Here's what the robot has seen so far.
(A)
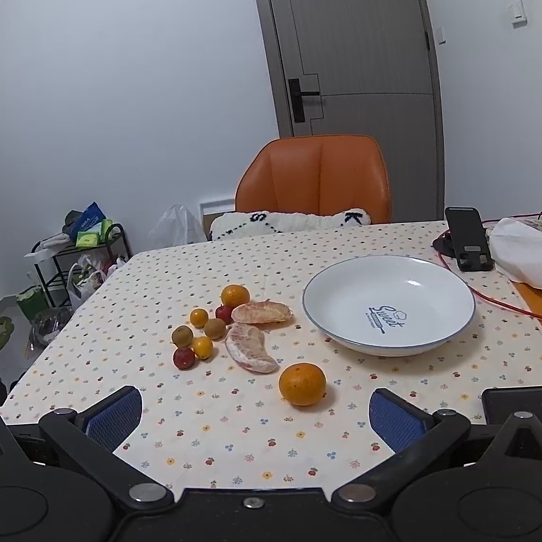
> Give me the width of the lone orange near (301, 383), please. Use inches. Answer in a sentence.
Measured across, the lone orange near (301, 383) comes to 1.7 in.
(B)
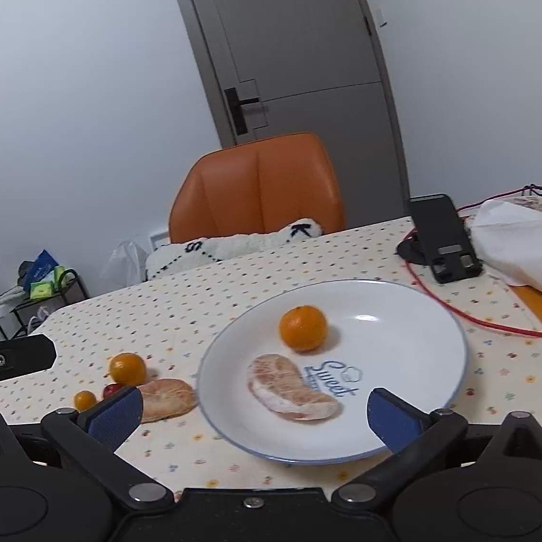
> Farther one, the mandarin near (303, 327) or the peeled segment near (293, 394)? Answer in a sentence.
From the camera's viewpoint, the farther of the mandarin near (303, 327) and the peeled segment near (293, 394) is the mandarin.
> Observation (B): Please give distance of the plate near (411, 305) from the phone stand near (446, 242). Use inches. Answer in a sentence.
The actual distance between the plate near (411, 305) and the phone stand near (446, 242) is close to 5.5 in.
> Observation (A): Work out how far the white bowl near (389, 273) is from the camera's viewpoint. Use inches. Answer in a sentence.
The white bowl near (389, 273) is at a depth of 18.2 in.
